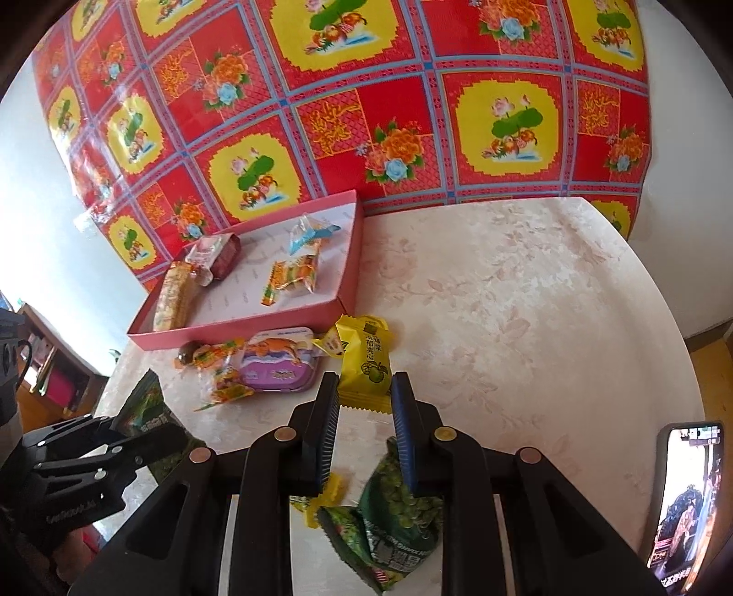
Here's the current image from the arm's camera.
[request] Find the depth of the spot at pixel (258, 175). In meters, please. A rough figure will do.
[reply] Estimated at 0.28m.
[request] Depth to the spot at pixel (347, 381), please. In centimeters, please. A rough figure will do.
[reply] That's 11cm.
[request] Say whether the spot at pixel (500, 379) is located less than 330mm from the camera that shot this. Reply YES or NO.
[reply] YES
